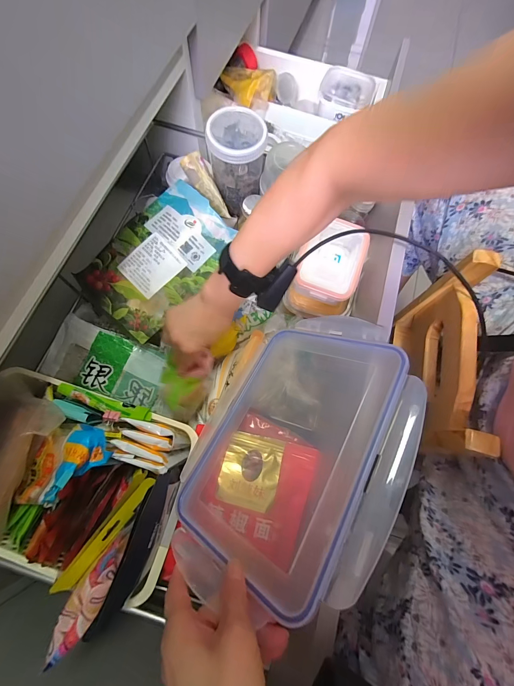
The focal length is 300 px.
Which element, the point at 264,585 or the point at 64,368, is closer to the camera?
the point at 264,585

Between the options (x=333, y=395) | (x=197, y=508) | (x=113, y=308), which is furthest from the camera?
(x=113, y=308)

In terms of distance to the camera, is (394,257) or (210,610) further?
(394,257)

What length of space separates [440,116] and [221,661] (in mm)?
361

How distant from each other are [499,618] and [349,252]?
41.8 cm

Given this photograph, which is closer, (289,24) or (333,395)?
(333,395)

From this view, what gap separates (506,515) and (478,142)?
342 millimetres

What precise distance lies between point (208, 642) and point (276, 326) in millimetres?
343

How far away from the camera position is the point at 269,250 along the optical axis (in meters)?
0.319

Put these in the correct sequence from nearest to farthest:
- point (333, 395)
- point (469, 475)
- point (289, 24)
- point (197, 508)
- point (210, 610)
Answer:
point (210, 610)
point (197, 508)
point (469, 475)
point (333, 395)
point (289, 24)

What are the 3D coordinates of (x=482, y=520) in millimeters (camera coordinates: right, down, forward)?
(240, 189, 317)

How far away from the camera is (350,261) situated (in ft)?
1.425

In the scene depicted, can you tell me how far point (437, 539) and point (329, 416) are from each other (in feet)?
0.595

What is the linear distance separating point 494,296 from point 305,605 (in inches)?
16.89

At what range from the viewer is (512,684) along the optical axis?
0.231 m

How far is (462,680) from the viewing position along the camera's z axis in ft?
0.764

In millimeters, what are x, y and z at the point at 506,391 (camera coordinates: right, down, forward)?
(276, 54, 329)

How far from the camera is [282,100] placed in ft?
2.557

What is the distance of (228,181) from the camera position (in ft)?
1.735

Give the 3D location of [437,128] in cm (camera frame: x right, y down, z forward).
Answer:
(11.2, -13.3, 18.4)

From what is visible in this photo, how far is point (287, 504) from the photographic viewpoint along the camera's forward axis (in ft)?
1.230

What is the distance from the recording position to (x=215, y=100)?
2.326 ft

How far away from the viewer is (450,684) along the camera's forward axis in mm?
238
